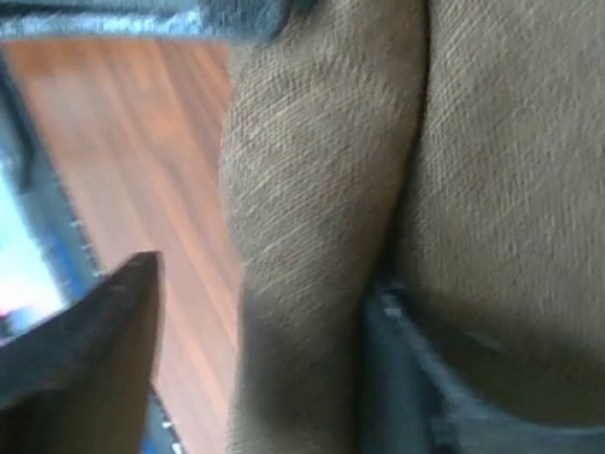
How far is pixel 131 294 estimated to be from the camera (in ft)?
0.38

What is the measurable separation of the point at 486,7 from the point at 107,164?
0.22 m

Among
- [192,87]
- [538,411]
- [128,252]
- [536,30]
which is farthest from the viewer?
[128,252]

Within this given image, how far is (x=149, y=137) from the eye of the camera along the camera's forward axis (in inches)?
9.26

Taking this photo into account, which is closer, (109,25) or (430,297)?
(109,25)

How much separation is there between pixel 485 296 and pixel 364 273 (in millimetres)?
21

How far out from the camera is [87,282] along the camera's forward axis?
0.39 m

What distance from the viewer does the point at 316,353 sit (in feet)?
0.41

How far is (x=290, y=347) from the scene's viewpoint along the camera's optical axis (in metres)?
0.12

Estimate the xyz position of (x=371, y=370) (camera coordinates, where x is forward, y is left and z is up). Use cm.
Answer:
(11.6, -1.1, -2.4)

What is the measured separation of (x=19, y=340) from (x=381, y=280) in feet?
0.20

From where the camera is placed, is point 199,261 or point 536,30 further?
point 199,261

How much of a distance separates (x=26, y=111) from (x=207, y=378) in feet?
0.69

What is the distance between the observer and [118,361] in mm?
104

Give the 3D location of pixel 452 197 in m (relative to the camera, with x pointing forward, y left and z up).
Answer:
(0.115, -0.025, 0.005)

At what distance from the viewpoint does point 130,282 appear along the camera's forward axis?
12.2cm

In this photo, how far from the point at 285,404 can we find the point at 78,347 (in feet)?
0.16

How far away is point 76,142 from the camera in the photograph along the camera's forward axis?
0.32 m

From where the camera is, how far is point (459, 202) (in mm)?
114

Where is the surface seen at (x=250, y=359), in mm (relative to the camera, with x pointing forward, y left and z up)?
(131, 10, -25)

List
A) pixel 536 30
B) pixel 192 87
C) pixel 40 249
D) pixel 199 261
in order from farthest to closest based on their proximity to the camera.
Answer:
1. pixel 40 249
2. pixel 199 261
3. pixel 192 87
4. pixel 536 30

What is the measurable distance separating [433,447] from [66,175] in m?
0.32

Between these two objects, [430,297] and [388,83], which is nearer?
[388,83]
